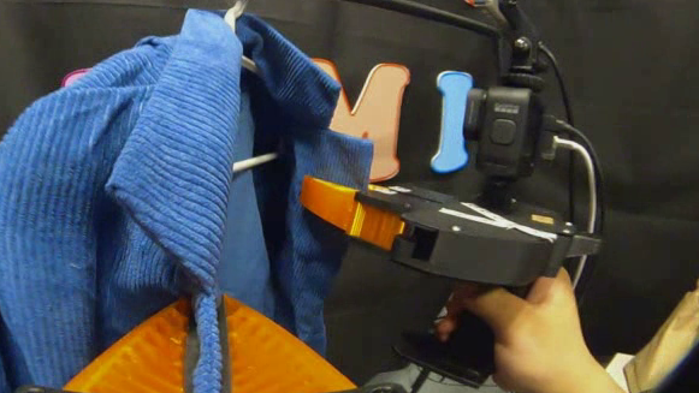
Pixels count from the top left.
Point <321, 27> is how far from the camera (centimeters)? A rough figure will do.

69 centimeters

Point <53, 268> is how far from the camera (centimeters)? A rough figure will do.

11 centimeters

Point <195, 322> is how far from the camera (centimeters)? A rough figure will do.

11 centimeters

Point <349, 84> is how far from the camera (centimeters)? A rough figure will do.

76 centimeters

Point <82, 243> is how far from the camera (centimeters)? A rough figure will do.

12 centimeters

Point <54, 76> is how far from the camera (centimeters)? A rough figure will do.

45 centimeters

